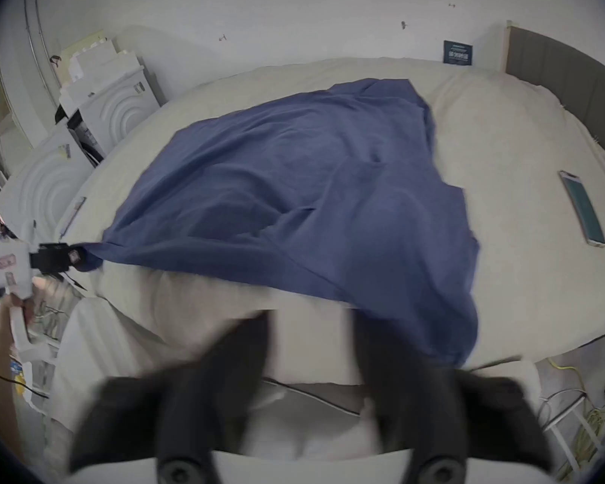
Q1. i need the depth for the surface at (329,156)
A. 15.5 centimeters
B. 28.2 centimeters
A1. B

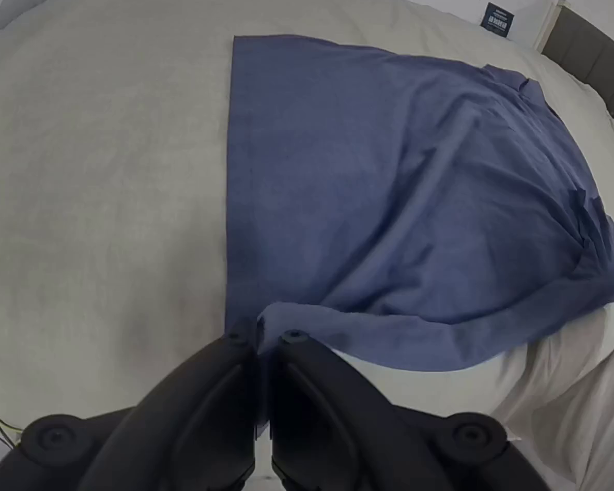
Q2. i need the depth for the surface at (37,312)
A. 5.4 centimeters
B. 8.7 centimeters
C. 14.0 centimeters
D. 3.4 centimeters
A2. C

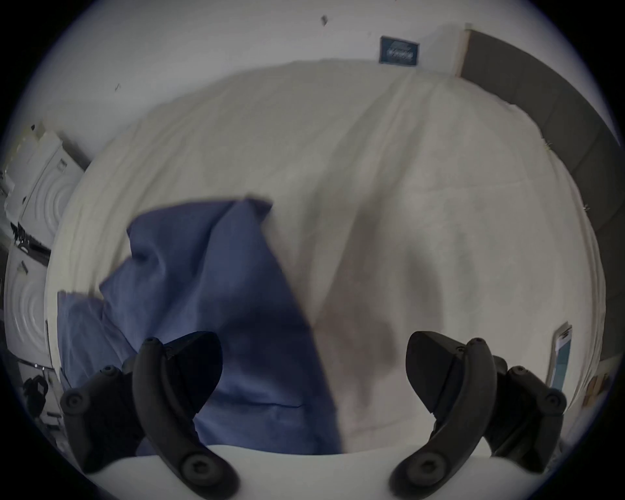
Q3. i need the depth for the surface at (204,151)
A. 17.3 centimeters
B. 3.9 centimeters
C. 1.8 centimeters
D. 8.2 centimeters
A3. A

